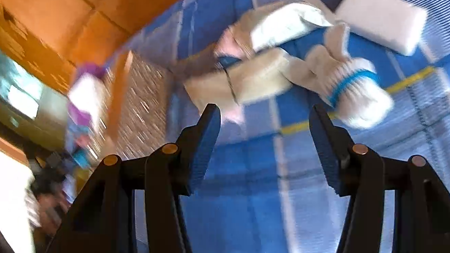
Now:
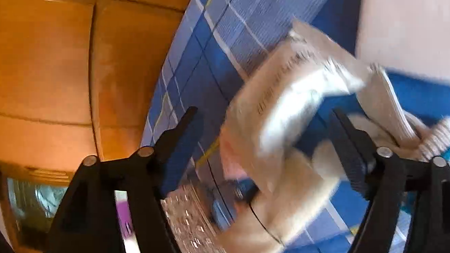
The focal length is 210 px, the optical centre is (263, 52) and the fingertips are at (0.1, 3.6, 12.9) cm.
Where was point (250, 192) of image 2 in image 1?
[228, 64]
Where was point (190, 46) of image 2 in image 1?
out of view
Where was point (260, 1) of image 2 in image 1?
out of view
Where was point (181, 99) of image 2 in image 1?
[194, 16]
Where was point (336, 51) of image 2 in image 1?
[323, 8]
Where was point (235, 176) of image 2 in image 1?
[223, 52]
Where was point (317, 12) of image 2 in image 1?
out of view
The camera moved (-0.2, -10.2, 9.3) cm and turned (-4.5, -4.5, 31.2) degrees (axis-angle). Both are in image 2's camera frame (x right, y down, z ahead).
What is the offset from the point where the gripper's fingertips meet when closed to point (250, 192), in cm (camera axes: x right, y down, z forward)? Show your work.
Same point in image 1: (228, 64)
Lens distortion: too large to triangulate
Depth by eye ≈ 14.0 cm
Right of the camera ≈ -1.1 cm
Down from the camera ≈ 11.1 cm
From the fingertips = (right, down, depth) - fingertips = (-1.1, 11.1, 14.0) - (0.1, 3.6, 12.9) = (-1.2, 7.5, 1.1) cm
Between the fingers? no
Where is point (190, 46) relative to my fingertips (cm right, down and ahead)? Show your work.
Same point in image 1: out of view, so can't triangulate
Depth by eye ≈ 31.1 cm
Right of the camera ≈ -11.4 cm
Down from the camera ≈ -0.9 cm
From the fingertips = (right, down, depth) - fingertips = (-11.4, -0.9, 31.1) - (0.1, 3.6, 12.9) = (-11.5, -4.5, 18.2) cm
Between the fingers? no
